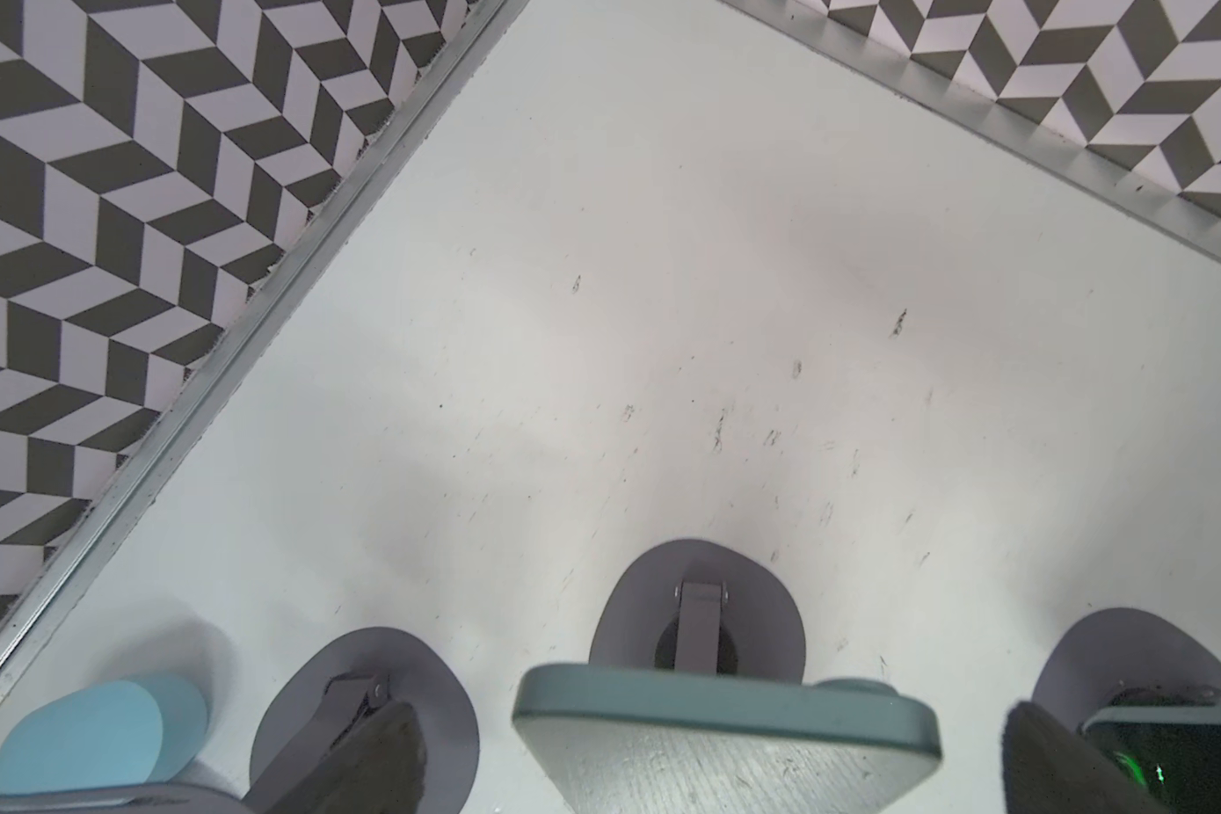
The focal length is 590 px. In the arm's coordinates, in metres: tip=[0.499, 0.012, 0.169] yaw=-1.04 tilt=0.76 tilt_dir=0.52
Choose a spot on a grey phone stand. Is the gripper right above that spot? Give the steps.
Grey phone stand: pixel (698, 622)
Spot straight below the gripper: (690, 735)
Offset right in the picture ≈ 0.005 m
Offset up in the picture ≈ 0.008 m
Picture right, in the arm's axes = (cos(yaw), sin(yaw)) = (cos(-1.04), sin(-1.04)) = (0.506, -0.862)
Picture up, in the arm's axes = (-sin(yaw), cos(yaw)) = (0.862, 0.506)
Move = offset right × picture right + offset up × picture up = 0.005 × (0.506, -0.862) + 0.008 × (0.862, 0.506) = (0.009, 0.000) m
Target = tip + move = (0.499, 0.012) + (0.009, 0.000) = (0.508, 0.012) m
Distance to move = √(0.009² + 0.000²) = 0.009 m
Lined up (within 0.02 m)? 0.009 < 0.02, so yes
